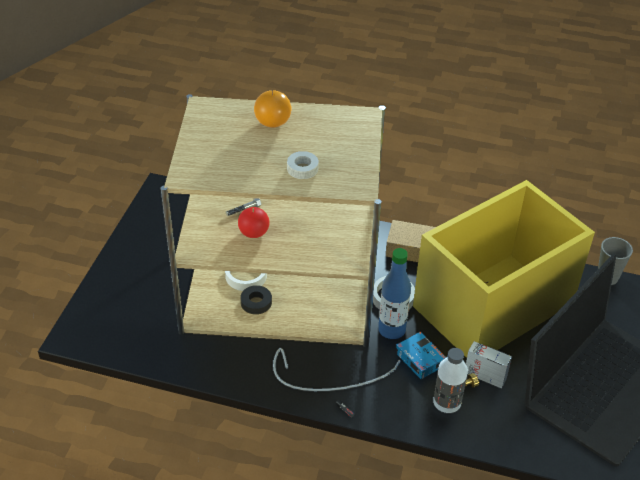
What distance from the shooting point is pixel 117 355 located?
2086 millimetres

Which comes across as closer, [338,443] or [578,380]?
[578,380]

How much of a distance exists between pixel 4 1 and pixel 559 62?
87.16 inches

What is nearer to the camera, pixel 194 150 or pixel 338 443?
pixel 194 150

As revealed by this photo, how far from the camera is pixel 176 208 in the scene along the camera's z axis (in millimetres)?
2411

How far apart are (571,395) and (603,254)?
359 mm

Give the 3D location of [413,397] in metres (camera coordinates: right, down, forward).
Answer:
(0.190, 0.320, 2.024)

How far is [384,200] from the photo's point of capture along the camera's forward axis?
348.1cm

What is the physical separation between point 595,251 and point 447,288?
4.697 feet

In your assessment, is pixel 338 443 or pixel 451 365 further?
pixel 338 443

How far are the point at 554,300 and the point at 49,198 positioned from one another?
196.8cm

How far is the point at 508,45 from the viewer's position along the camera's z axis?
13.735 ft

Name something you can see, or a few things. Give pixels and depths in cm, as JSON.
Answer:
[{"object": "box", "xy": [420, 355], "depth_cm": 206.6}, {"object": "bottle", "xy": [395, 297], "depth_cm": 204.0}]

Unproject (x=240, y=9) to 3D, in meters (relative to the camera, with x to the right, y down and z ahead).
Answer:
(-0.347, -1.006, 4.345)

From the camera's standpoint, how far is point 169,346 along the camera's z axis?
2106mm

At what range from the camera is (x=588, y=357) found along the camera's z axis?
2092 mm

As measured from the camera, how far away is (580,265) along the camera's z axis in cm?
211.8

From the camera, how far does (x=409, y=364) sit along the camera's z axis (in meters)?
2.073
